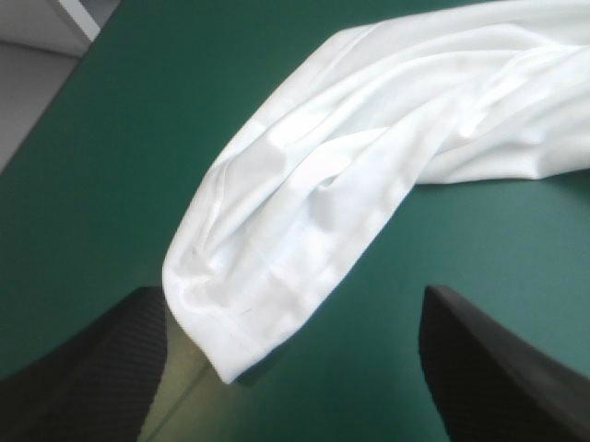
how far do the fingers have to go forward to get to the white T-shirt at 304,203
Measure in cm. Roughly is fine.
11 cm more.

